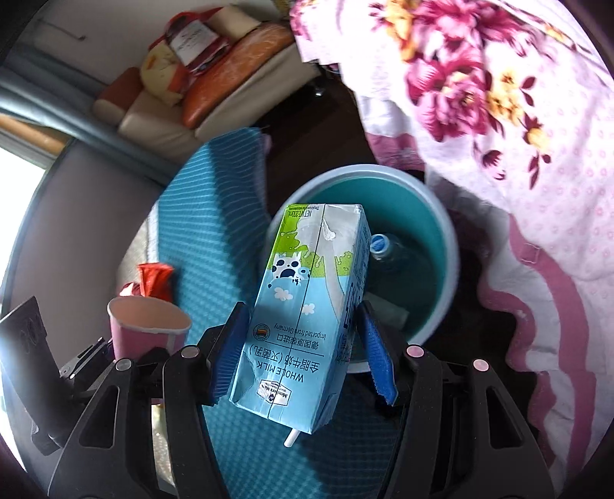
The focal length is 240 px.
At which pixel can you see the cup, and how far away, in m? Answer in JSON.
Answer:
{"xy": [148, 326], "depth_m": 0.137}

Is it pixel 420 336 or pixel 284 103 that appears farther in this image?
pixel 284 103

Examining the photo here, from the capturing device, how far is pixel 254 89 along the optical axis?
847mm

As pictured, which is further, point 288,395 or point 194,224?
point 194,224

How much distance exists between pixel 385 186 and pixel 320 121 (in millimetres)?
903

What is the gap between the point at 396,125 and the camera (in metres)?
0.35

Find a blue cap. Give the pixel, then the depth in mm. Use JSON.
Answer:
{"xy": [380, 244], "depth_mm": 329}

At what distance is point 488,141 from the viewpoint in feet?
0.48

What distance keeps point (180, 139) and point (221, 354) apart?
1146 millimetres

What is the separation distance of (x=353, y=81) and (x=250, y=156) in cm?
25.8

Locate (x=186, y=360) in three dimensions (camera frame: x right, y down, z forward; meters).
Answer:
(-0.041, 0.040, 0.069)

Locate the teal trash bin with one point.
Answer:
[434,246]

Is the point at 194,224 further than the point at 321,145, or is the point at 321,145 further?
the point at 321,145

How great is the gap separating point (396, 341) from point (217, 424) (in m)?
0.26

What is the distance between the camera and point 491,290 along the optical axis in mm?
281

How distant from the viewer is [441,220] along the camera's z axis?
0.20m

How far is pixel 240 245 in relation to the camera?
0.29 m

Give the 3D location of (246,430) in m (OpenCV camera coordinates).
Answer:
(-0.061, 0.195, 0.191)

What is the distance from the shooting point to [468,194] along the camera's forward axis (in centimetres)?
26.4

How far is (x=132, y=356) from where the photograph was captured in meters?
0.13
